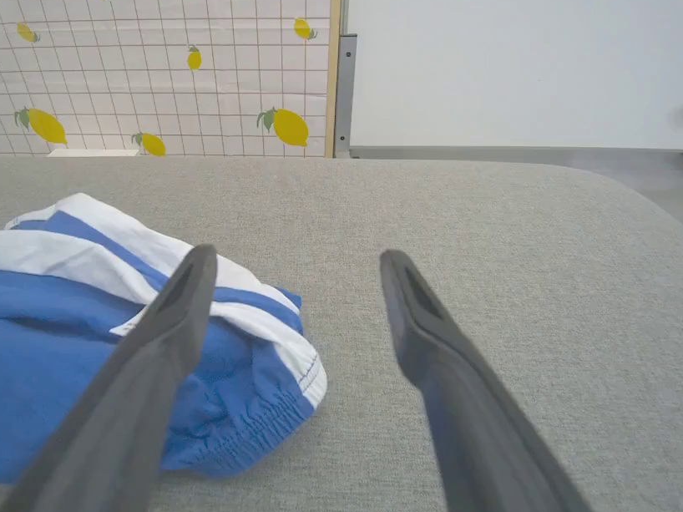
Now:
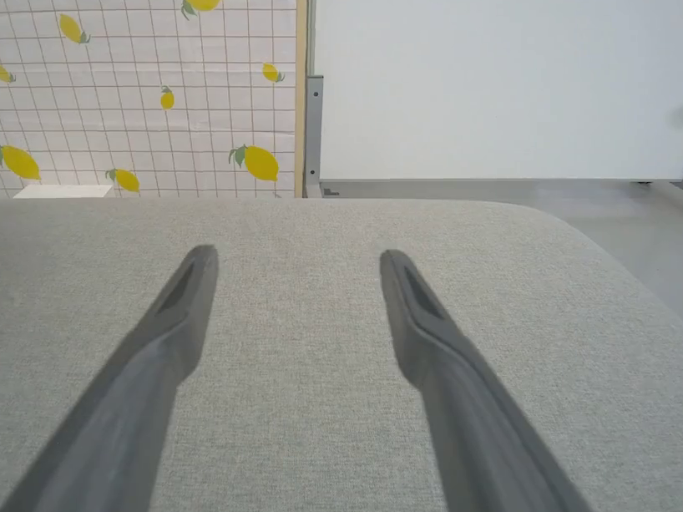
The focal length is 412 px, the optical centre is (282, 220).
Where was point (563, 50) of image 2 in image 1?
[619, 6]
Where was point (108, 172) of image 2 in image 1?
[134, 136]
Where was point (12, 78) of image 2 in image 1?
[37, 38]
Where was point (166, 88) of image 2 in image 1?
[193, 47]
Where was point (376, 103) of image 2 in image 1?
[412, 64]
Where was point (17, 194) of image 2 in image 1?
[45, 156]
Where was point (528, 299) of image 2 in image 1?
[602, 265]
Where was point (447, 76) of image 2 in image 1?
[490, 34]
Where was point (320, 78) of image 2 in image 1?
[353, 37]
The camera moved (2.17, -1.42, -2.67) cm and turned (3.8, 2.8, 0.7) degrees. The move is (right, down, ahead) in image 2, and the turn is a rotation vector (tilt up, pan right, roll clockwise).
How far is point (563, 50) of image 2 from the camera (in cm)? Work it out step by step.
In image 1: (619, 6)
Lens distortion: too large to triangulate
Estimated depth ~ 99.9 cm
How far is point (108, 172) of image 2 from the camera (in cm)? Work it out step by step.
In image 1: (134, 136)
Lens distortion: small
Corrected for the turn = (134, 136) rotated by (-3.8, -2.8, -0.7) degrees = (112, 165)
Parallax in y = 165 - 172 = -7 px, too small to triangulate
Estimated depth ~ 100.6 cm
